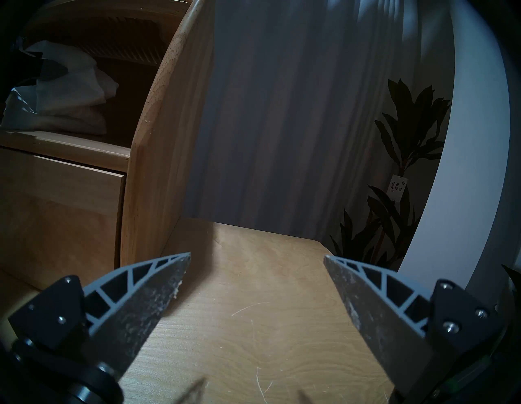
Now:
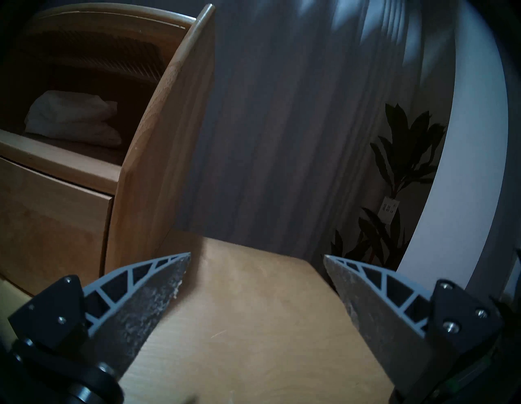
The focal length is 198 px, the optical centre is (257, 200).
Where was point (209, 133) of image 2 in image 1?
[211, 119]
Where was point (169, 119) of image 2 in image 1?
[176, 94]
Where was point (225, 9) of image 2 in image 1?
out of view
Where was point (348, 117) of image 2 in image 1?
[351, 94]
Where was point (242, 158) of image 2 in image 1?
[246, 143]
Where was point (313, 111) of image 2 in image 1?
[315, 90]
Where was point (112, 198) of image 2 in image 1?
[123, 176]
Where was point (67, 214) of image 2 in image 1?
[77, 197]
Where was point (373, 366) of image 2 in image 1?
hidden
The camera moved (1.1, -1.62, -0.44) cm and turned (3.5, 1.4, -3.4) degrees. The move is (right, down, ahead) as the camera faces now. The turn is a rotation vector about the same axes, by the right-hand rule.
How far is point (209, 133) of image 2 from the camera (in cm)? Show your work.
Match in image 1: (211, 119)
Lens distortion: small
With the camera's turn undone = (211, 119) rotated by (-3.5, -1.4, 3.4) degrees = (211, 130)
Shift in y = 130 - 133 = -3 px, too small to triangulate
Estimated depth ≈ 99.2 cm
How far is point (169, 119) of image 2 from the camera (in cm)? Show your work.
Match in image 1: (176, 94)
Lens distortion: too large to triangulate
Estimated depth ≈ 20.7 cm
